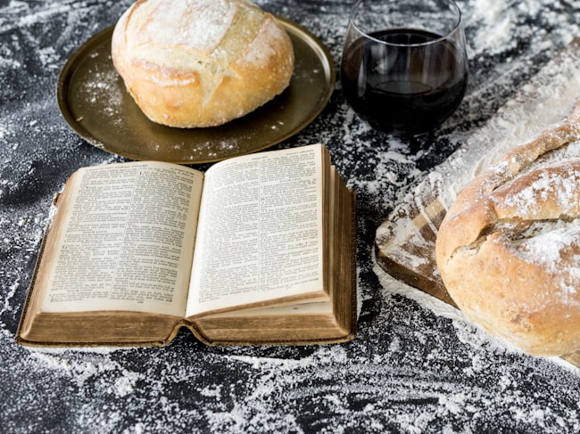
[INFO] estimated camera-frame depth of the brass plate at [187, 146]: 0.910m
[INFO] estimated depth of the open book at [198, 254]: 0.802m
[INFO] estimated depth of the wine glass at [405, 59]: 0.899m
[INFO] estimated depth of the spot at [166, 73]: 0.892m
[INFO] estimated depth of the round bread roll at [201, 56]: 0.897m
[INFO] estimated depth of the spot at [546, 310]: 0.737m
